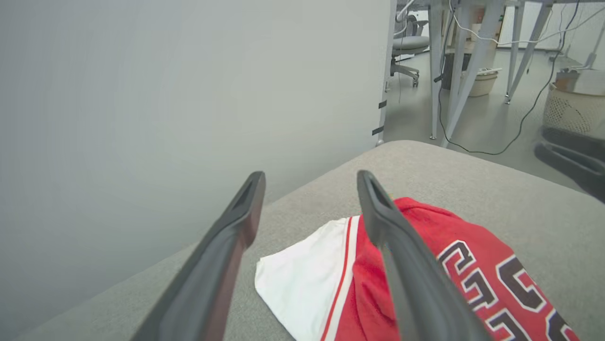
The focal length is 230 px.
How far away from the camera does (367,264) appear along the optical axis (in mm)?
253

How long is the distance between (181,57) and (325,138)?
0.410 m

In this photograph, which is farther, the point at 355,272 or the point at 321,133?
the point at 321,133

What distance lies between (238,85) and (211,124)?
10.0cm

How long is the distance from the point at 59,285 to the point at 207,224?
1.046 feet

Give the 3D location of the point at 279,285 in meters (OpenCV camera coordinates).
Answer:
(-0.026, 0.140, 0.262)

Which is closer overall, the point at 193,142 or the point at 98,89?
the point at 98,89

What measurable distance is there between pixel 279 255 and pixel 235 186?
0.321 m

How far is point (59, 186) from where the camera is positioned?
39.0cm

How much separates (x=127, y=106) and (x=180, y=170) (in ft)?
0.510

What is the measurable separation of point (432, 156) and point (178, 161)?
591mm

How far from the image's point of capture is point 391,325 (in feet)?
0.670

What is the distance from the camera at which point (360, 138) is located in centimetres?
76.2

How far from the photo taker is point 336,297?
242 millimetres

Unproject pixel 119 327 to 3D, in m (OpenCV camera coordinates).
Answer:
(-0.191, 0.173, 0.229)

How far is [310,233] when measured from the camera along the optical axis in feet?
1.110

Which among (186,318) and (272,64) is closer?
(186,318)

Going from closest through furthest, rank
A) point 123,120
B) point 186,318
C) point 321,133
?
point 186,318 → point 123,120 → point 321,133

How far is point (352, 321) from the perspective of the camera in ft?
0.695

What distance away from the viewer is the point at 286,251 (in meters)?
0.303

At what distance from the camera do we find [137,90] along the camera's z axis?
1.292 ft

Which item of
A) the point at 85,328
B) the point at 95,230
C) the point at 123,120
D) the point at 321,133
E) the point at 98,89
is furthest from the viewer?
the point at 321,133

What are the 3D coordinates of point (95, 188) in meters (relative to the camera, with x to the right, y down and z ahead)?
(-0.389, 0.048, 0.421)
